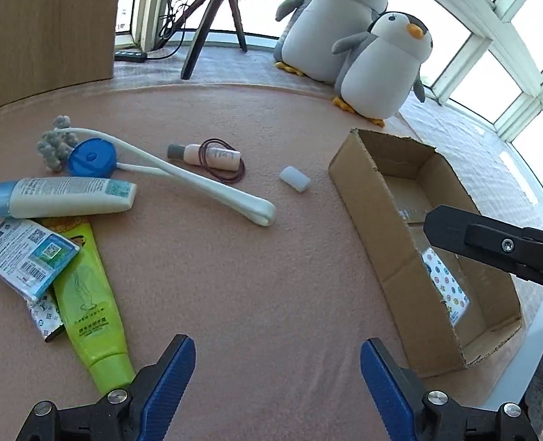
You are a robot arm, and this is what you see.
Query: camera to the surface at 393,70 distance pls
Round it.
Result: 37 cm.
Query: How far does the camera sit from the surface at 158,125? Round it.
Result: 30 cm.
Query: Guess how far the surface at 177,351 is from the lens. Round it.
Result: 10 cm.
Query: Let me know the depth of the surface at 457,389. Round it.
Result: 21 cm.
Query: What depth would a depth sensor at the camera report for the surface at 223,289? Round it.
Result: 21 cm.
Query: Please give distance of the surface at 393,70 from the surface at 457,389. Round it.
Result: 45 cm.
